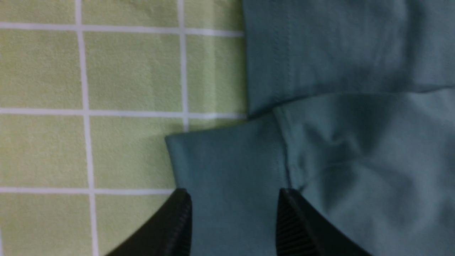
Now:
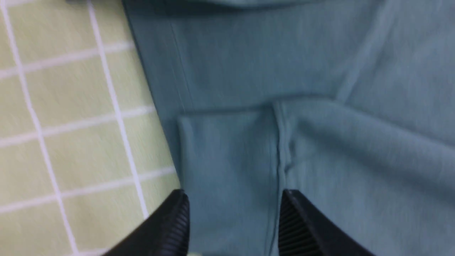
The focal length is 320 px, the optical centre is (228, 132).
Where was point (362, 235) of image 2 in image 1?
out of view
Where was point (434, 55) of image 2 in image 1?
out of view
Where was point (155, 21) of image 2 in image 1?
out of view
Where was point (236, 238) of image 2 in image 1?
out of view
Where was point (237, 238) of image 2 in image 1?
out of view
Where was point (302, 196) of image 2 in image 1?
on the gripper
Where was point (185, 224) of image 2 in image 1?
on the gripper
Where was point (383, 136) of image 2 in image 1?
out of view
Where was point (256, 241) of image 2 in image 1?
out of view
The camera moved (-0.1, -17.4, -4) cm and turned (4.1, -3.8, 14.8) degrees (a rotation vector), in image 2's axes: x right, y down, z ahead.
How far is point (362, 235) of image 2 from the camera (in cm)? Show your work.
Same point in image 1: out of view, so can't triangulate
Depth by eye ≈ 19.1 cm
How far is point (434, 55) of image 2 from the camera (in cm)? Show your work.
Same point in image 1: out of view, so can't triangulate
Depth by eye ≈ 18.5 cm
